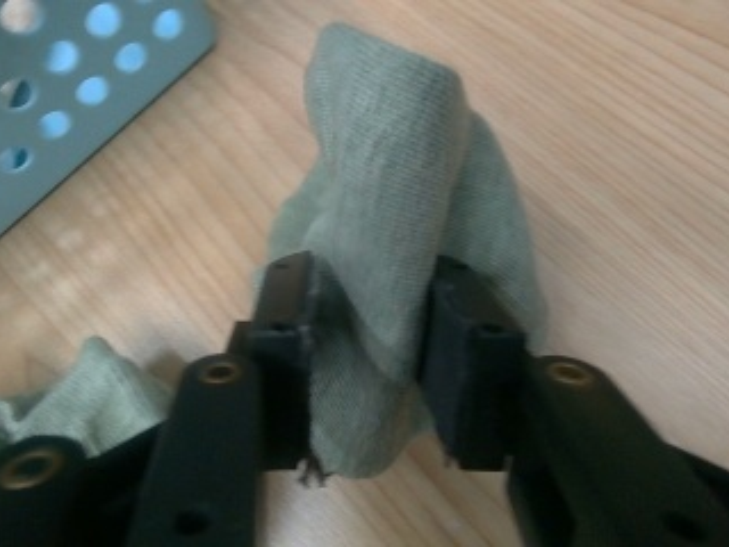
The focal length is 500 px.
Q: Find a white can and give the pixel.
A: There isn't a white can in this view.
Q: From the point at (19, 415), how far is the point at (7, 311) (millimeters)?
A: 56 mm
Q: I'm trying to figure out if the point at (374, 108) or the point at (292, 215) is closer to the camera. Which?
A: the point at (374, 108)
